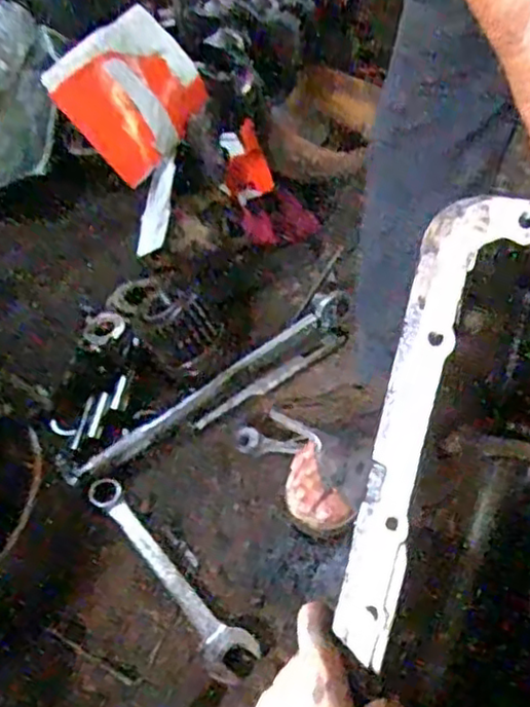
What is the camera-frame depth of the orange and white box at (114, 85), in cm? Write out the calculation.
Opposite edges: (83, 38), (178, 144)
Physical span across the line of sight ≈ 18.6 cm
Span in pixels = √((178 − 83)² + (144 − 38)²) = 142 px
Focal length ≈ 720 px
Distance from the camera = focal length × physical span ÷ span in pixels = 720 × 18.6 ÷ 142 = 94.3 cm
